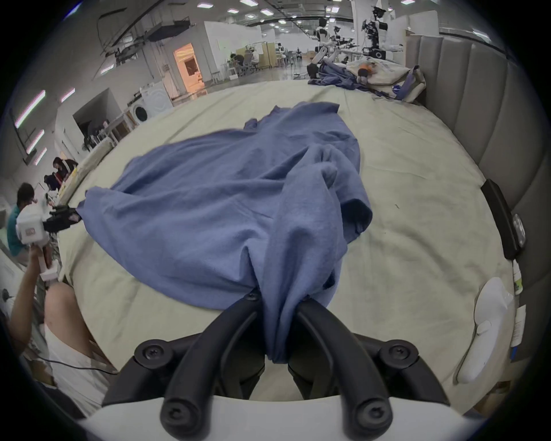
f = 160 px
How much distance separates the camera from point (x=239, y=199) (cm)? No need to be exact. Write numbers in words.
eighteen centimetres
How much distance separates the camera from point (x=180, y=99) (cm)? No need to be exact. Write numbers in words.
four hundred nineteen centimetres
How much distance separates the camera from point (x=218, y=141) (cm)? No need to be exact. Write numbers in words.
thirty centimetres
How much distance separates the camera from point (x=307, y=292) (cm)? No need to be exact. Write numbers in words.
eight centimetres
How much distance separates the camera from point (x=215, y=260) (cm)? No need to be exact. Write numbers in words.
fourteen centimetres
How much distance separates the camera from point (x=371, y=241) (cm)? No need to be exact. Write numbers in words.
fifteen centimetres
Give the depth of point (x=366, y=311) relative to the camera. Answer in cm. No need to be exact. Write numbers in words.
eleven centimetres
